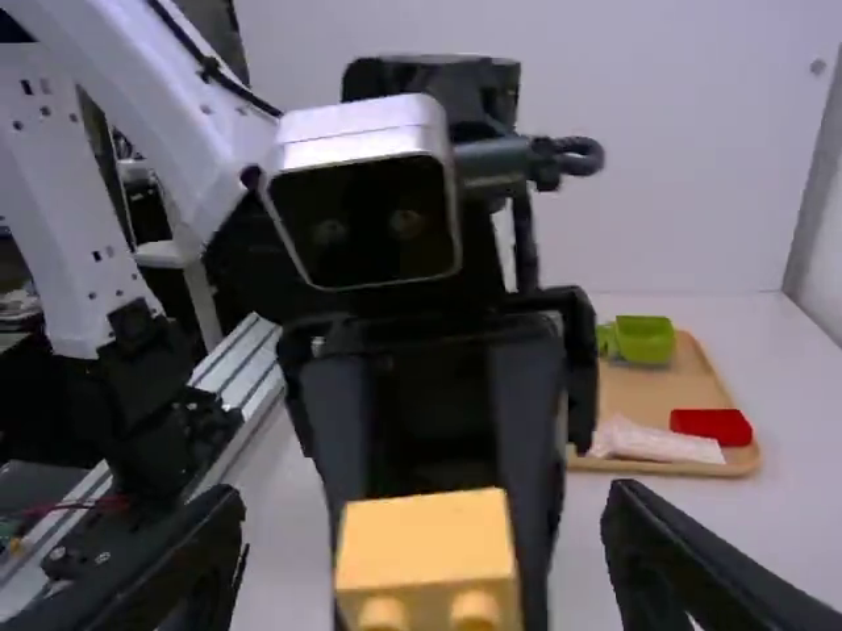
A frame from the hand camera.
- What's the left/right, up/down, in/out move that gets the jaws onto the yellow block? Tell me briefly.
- 0.0 cm to the left, 0.3 cm down and 0.9 cm back, gripper frame.
